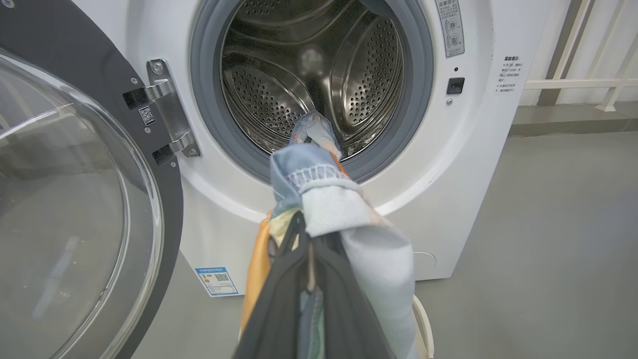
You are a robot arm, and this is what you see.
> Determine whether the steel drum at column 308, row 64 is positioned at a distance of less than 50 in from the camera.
Yes
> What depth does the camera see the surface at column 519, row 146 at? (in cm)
102.1 cm
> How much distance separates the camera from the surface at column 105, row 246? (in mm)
251 mm
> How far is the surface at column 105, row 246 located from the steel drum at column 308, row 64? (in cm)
55.3 cm
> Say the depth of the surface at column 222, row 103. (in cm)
35.9 cm
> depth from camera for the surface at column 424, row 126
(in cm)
36.3 cm
